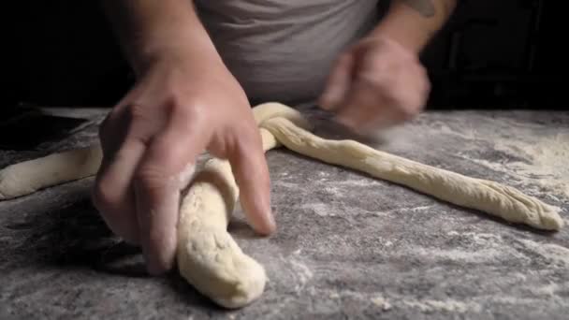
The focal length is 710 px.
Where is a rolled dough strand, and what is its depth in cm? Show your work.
Pixel: (421, 177)
Opposite edges: (264, 126), (561, 222)
Size in the image = √((561 − 264)² + (222 − 126)²) = 312 px
Real size ≈ 25.0 cm
Distance from the camera = focal length × real size ÷ size in the image = 710 × 25.0 ÷ 312 = 56.9 cm
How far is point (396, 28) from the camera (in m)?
0.68
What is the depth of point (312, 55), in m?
0.76
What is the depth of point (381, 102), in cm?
61.9
